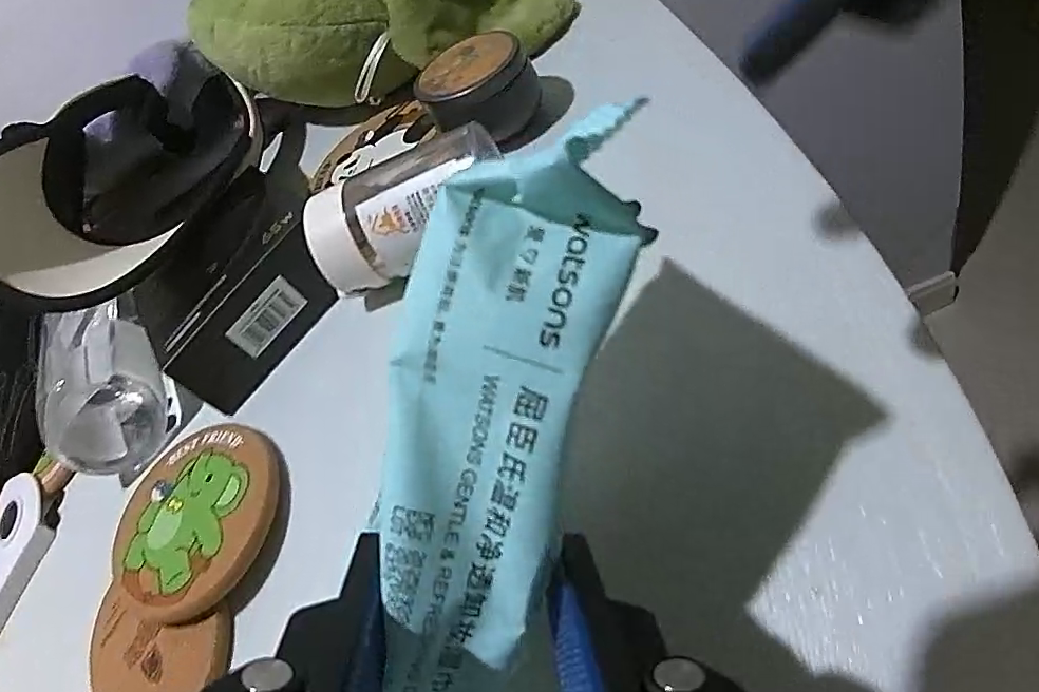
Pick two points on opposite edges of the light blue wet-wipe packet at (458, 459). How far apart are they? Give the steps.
True size ≈ 2.5 cm
Edges: (387, 438), (558, 489)
Apparent size = √((558 - 387)² + (489 - 438)²) = 178 px
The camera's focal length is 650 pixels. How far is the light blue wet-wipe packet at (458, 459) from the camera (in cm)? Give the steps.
Depth = focal length × true size / apparent size = 650 × 2.5 / 178 = 9.1 cm
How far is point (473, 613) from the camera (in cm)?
9.3
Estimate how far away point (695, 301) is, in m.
0.193
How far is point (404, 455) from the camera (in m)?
0.091
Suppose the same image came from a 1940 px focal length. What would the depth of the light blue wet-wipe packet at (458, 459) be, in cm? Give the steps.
Depth = focal length × true size / apparent size = 1940 × 2.5 / 178 = 27.2 cm
